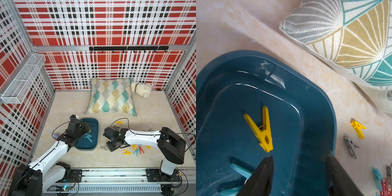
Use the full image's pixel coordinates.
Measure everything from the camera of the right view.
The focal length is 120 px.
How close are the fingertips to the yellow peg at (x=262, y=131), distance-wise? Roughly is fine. 8 cm.
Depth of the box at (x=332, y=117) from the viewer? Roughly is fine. 17 cm.
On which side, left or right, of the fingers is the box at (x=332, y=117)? Right.
